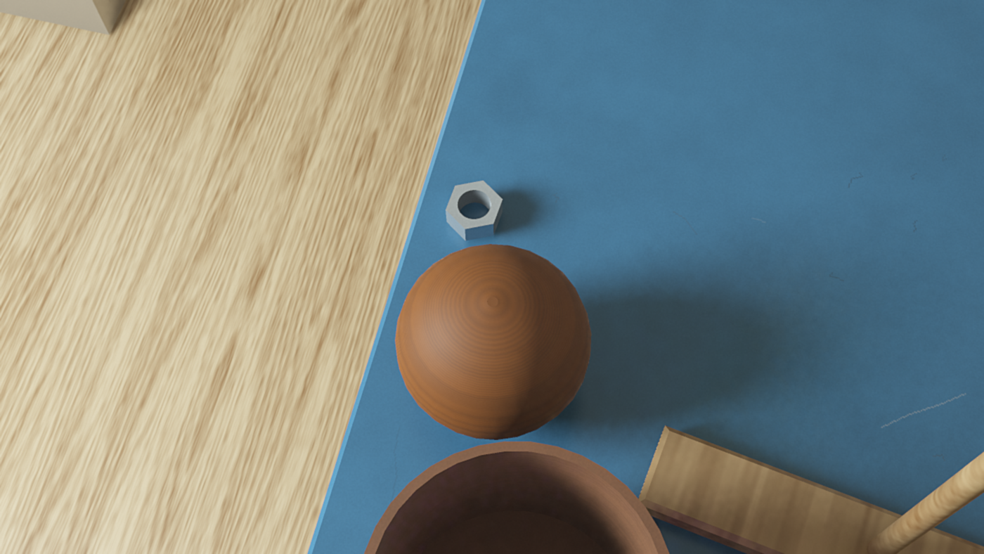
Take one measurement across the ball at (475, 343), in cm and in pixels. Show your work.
Real span ≈ 6.4 cm
Endpoints: (397, 355), (590, 328)
Apparent span = √((590 − 397)² + (355 − 328)²) = 195 px
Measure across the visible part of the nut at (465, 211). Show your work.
Real span ≈ 2.2 cm
Endpoints: (446, 215), (502, 205)
Apparent span = √((502 − 446)² + (215 − 205)²) = 57 px
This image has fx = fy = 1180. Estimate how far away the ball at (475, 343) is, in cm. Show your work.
Depth = focal length × real span / apparent span = 1180 × 6.4 / 195 = 38.7 cm
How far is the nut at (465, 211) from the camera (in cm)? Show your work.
Depth = focal length × real span / apparent span = 1180 × 2.2 / 57 = 45.5 cm
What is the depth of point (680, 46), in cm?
49.6
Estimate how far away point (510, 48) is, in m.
0.496
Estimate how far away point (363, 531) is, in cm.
41.1
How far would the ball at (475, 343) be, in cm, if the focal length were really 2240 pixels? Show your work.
Depth = focal length × real span / apparent span = 2240 × 6.4 / 195 = 73.5 cm
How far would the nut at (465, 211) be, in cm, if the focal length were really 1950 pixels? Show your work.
Depth = focal length × real span / apparent span = 1950 × 2.2 / 57 = 75.3 cm
